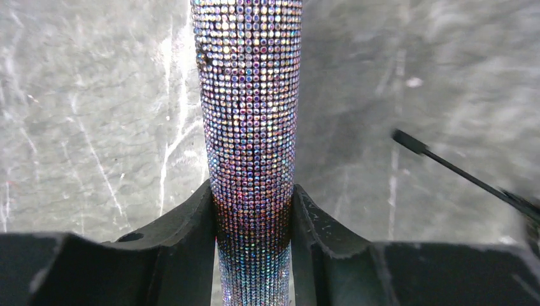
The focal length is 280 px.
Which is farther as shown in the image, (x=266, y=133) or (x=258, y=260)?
(x=258, y=260)

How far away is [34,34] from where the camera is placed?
181 millimetres

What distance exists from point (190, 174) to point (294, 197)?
0.110 m

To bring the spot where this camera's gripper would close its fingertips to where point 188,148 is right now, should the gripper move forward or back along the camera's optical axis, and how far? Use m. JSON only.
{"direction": "forward", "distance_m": 0.050}

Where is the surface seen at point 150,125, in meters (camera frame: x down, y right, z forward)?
(-0.021, -0.085, 0.195)

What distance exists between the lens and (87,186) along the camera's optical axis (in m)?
0.217

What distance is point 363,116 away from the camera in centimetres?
18.1

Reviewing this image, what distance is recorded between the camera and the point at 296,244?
0.341 ft

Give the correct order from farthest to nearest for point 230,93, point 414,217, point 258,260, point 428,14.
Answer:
point 414,217 → point 428,14 → point 258,260 → point 230,93

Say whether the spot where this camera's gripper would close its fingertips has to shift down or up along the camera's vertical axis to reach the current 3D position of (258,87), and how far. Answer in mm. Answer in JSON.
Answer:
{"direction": "up", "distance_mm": 42}

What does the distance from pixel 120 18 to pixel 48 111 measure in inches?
3.53

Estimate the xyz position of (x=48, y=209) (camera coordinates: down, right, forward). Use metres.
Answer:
(0.046, -0.186, 0.228)

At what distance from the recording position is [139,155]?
0.204 m

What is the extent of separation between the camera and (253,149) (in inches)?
4.33

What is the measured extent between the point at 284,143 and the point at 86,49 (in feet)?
0.520

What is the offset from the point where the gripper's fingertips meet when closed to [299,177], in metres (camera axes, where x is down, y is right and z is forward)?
(-0.001, 0.028, 0.050)

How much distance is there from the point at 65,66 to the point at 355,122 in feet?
0.660

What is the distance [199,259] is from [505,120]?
0.202 metres

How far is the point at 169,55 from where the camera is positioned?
0.178 metres

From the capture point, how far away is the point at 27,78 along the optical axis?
19.1 cm

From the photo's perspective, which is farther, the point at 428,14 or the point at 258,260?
the point at 428,14

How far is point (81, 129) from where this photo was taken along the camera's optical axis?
20.1 cm

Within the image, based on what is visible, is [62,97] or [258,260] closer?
[258,260]

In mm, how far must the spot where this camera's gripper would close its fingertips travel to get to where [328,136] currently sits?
67

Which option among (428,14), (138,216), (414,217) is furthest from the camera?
(138,216)

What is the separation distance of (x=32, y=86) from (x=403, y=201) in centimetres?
27.8

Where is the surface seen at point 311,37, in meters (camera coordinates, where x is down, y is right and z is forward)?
(-0.072, 0.026, 0.168)
